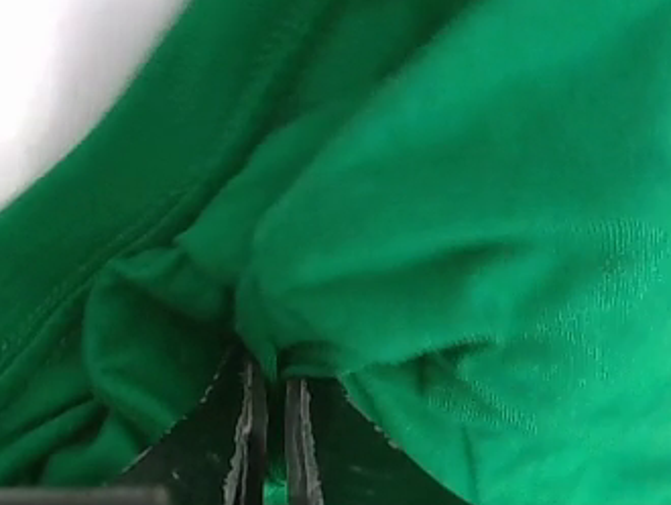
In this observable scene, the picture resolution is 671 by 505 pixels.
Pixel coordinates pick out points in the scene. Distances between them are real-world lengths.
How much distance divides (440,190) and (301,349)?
3.3 cm

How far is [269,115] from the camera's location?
0.128 meters

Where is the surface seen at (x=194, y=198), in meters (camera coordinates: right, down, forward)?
(-0.023, -0.009, 0.129)

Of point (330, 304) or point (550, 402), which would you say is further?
point (550, 402)

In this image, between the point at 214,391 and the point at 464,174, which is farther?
the point at 464,174

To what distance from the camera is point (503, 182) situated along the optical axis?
0.432 feet

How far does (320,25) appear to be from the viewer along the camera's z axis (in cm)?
12.6

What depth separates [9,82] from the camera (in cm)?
11.8

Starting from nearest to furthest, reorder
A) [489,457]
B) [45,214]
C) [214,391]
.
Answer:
1. [214,391]
2. [45,214]
3. [489,457]

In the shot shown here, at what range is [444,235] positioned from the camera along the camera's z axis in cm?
13.0

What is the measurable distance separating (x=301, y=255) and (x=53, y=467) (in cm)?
5.7

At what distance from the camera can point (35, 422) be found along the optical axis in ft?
0.443

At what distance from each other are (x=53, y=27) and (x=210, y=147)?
0.030 metres

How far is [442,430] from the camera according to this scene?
14.5 centimetres

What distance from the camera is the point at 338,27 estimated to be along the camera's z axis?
0.127 metres

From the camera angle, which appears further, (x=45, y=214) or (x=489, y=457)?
(x=489, y=457)

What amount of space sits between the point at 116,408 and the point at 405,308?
0.050 meters

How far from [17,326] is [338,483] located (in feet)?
0.252

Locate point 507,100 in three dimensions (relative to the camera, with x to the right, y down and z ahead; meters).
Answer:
(0.027, -0.024, 0.130)

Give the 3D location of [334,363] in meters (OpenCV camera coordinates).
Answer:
(0.000, 0.017, 0.126)

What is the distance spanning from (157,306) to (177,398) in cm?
1.5

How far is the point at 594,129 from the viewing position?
0.135 m

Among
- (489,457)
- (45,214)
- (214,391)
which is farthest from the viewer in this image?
(489,457)
